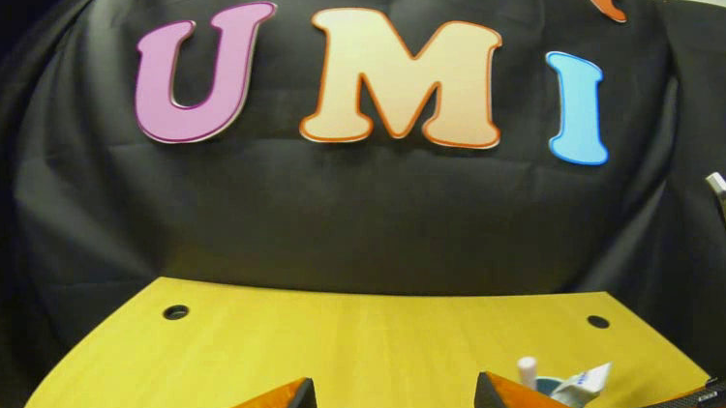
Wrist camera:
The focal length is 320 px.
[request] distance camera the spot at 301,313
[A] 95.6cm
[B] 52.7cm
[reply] B
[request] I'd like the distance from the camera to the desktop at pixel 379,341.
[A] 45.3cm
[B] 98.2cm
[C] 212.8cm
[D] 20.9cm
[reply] A
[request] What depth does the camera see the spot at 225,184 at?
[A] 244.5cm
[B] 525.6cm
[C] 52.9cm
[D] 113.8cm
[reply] C
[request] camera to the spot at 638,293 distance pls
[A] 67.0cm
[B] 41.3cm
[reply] A
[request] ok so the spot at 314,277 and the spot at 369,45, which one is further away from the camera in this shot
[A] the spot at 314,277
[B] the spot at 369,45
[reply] A
